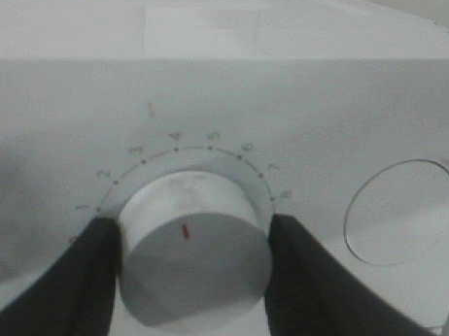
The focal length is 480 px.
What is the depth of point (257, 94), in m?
0.11
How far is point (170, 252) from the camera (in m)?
0.10
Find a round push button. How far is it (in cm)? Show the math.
Location: (400, 213)
Edges: (354, 256), (444, 167)
Apparent span = √((444 − 354)² + (256 − 167)²) = 127 px
True span ≈ 3.4 cm
Distance = focal length × true span / apparent span = 480 × 3.4 / 127 = 12.9 cm
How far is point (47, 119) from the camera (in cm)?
10.4
